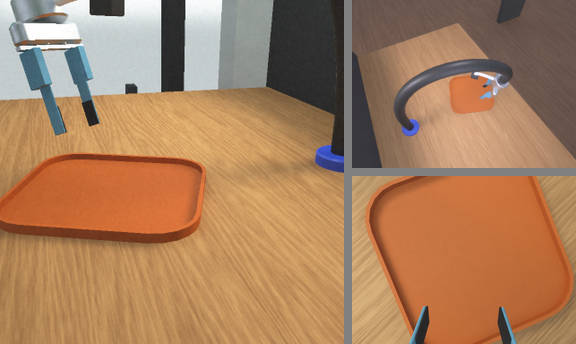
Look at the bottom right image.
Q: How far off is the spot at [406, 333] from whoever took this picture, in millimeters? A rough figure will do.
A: about 236 millimeters
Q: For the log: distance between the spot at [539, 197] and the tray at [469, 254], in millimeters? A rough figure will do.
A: about 137 millimeters
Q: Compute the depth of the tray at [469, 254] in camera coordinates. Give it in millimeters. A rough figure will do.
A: about 239 millimeters
